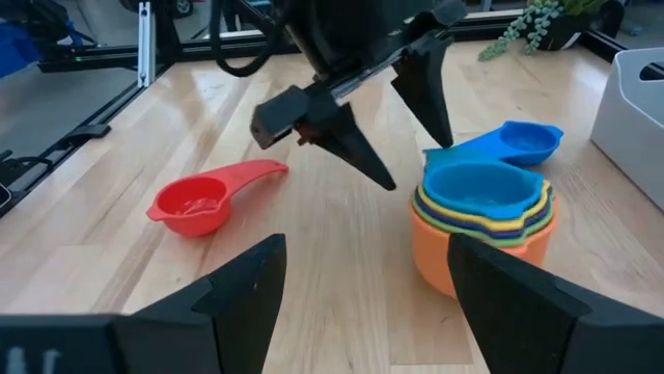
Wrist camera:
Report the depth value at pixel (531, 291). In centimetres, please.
Its depth is about 7 cm.

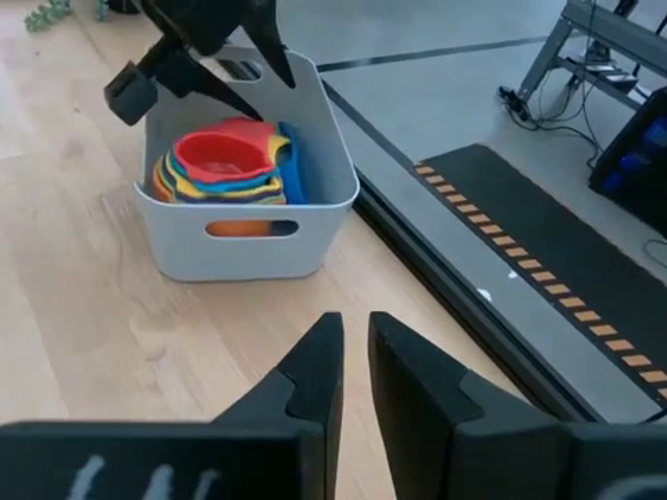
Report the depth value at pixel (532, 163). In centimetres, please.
Its depth is about 210 cm.

